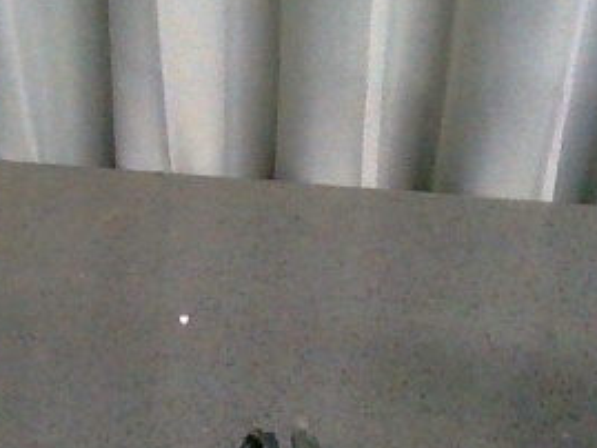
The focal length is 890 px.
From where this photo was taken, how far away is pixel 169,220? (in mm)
~666 millimeters.
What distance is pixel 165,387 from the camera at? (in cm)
~48.6 centimeters.
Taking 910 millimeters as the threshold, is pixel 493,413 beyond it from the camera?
No.
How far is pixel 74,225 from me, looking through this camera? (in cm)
~65.0 centimeters.
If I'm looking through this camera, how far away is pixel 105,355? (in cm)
~50.8 centimeters.
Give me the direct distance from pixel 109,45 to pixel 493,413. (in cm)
~38.0 centimeters.
